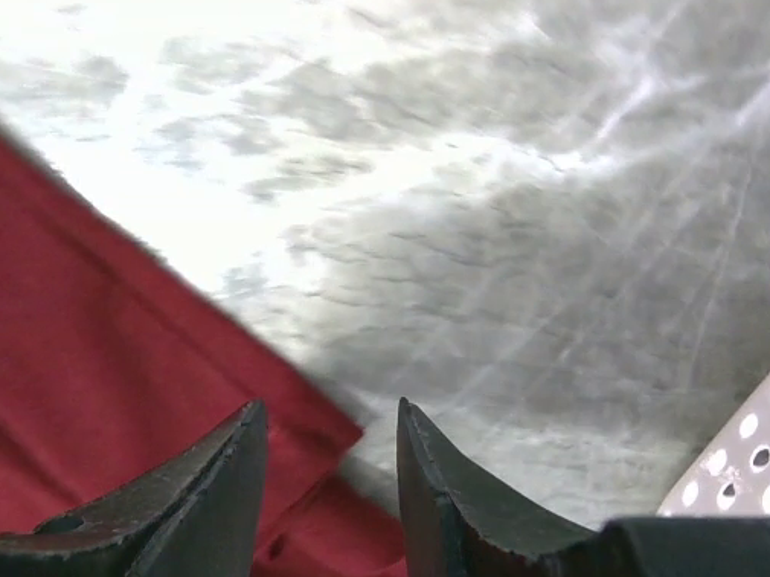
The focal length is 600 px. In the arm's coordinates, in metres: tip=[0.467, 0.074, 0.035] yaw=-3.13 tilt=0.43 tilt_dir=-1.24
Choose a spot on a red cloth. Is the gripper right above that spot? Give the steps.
Red cloth: pixel (35, 364)
Going straight down, the gripper lands at: (342, 378)
Gap right in the picture ≈ -0.082 m
Gap up in the picture ≈ 0.006 m
Picture right, in the arm's axes = (cos(yaw), sin(yaw)) = (cos(-3.13), sin(-3.13)) = (-1.000, -0.012)
Picture up, in the arm's axes = (-sin(yaw), cos(yaw)) = (0.012, -1.000)
Move = gap right × picture right + gap up × picture up = -0.082 × (-1.000, -0.012) + 0.006 × (0.012, -1.000) = (0.082, -0.005) m
New position = tip + move = (0.467, 0.074) + (0.082, -0.005) = (0.549, 0.069) m
Length of the move = √(0.082² + (-0.005)²) = 0.082 m
Lined up (within 0.02 m)? 0.082 ≥ 0.02, so no
